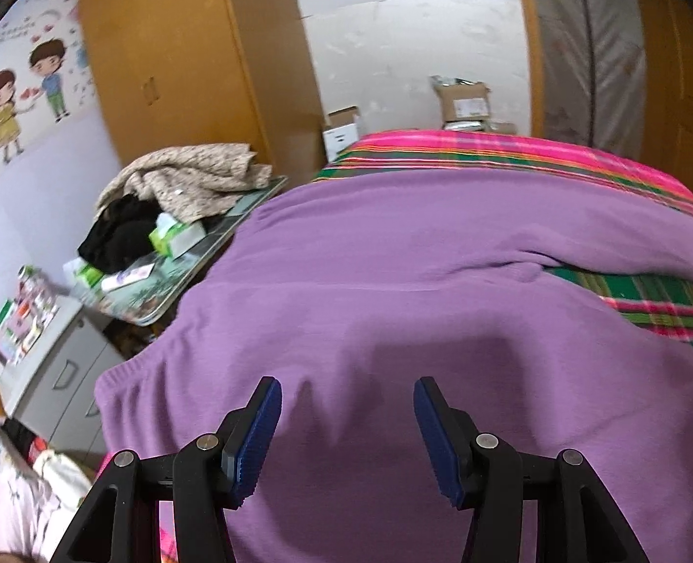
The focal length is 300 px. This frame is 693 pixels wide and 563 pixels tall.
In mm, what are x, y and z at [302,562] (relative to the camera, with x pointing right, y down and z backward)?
(-19, 116, -84)

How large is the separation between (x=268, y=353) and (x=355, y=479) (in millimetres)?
90

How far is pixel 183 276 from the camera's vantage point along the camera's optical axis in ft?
1.768

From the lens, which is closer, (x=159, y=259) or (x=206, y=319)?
(x=206, y=319)

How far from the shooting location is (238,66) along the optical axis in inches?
27.93

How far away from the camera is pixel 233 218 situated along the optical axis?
69.3 centimetres

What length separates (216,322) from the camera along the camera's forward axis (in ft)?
0.660

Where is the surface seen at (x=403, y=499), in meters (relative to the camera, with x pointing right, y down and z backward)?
(0.024, 0.090, -0.100)

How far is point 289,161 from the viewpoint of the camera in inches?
41.56

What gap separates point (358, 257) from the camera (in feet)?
0.721

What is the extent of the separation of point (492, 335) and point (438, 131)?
0.521 metres

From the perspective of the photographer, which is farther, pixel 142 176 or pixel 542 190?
pixel 142 176

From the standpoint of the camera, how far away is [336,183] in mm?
334

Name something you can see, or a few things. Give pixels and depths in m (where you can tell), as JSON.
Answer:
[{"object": "black cloth", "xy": [118, 235], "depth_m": 0.594}, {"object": "purple garment", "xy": [401, 273], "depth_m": 0.196}, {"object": "speckled beige cloth", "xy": [190, 173], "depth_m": 0.693}, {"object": "cartoon wall sticker", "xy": [21, 102]}, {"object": "low desk", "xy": [190, 266], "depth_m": 0.561}]

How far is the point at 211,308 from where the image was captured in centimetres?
21.5

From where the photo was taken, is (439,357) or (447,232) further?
(447,232)

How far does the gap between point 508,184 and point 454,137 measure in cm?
25.7

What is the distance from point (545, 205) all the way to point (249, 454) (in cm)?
32.1
